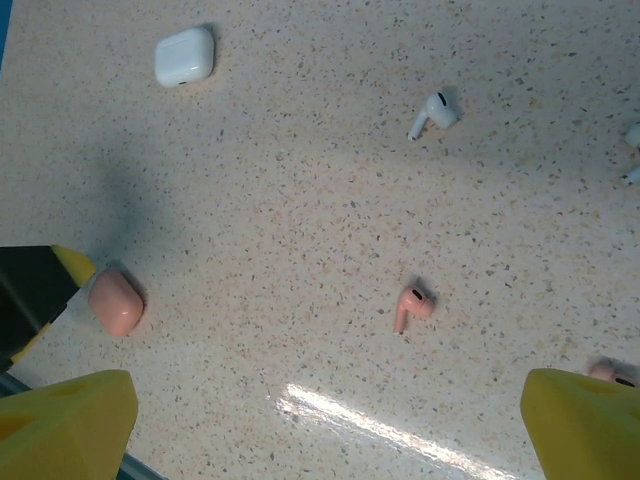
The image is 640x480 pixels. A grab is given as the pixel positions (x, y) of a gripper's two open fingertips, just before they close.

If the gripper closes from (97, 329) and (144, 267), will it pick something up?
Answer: Yes

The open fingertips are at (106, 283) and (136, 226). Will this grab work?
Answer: No

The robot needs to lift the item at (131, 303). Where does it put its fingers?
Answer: [[100, 332], [143, 269]]

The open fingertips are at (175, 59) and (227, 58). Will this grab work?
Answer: No

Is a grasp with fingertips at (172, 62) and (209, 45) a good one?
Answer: No

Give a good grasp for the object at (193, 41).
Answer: [[186, 27], [186, 102]]

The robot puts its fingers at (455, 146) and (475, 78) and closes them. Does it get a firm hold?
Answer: No

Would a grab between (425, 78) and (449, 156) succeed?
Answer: Yes

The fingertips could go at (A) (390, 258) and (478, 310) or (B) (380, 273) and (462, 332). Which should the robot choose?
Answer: B

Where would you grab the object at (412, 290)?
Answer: [[366, 301], [469, 313]]

